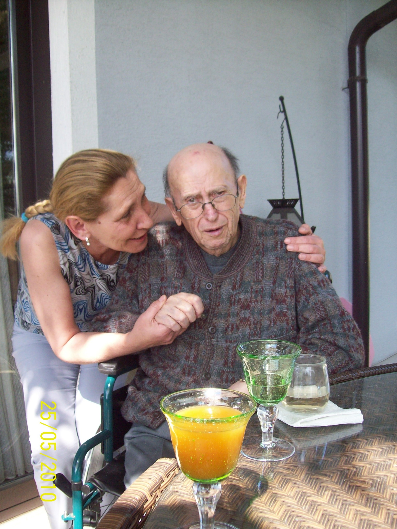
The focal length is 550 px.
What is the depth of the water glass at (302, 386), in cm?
99.9
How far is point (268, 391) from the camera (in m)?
0.79
